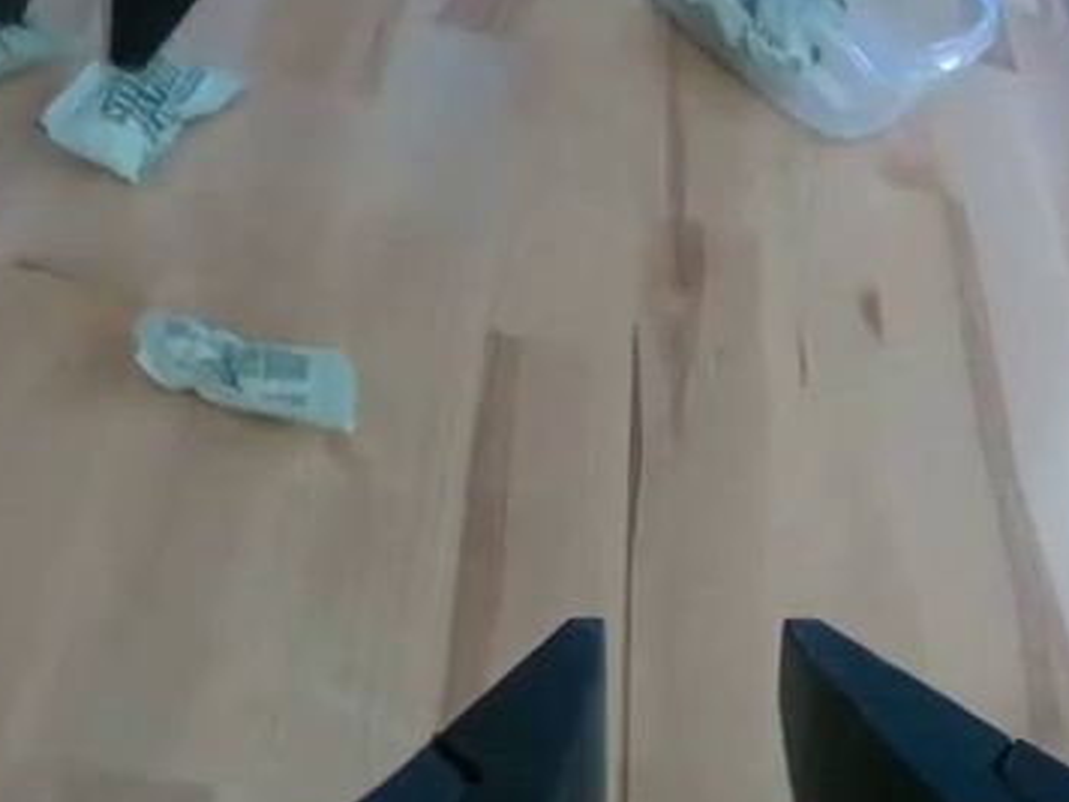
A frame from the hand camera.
Q: How long does the single packet measure from end to end? Give it in centimetres. A rough figure will do. Use a full sentence.
A: The actual length of the single packet is close to 5 cm.
